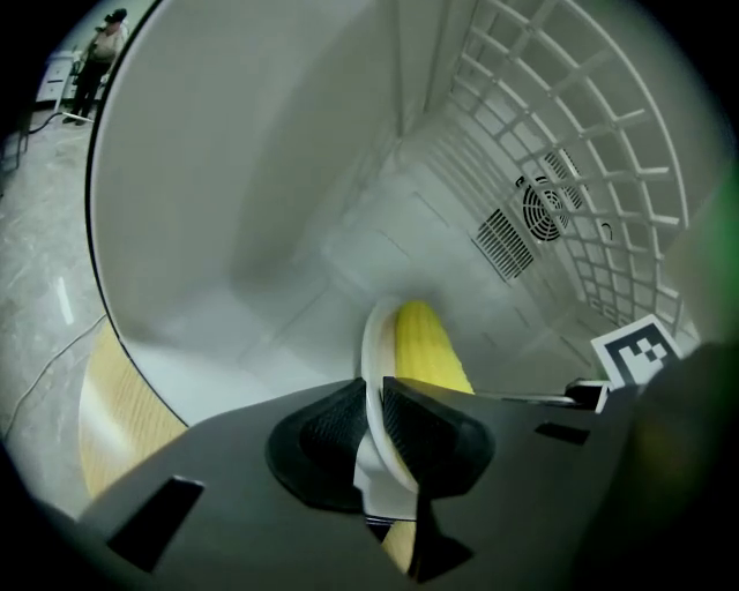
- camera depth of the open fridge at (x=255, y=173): 5.7 centimetres
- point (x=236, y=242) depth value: 7.8 centimetres
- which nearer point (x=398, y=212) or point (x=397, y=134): point (x=397, y=134)
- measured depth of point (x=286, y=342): 10.8 centimetres
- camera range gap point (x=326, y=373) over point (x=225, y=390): 4.8 centimetres
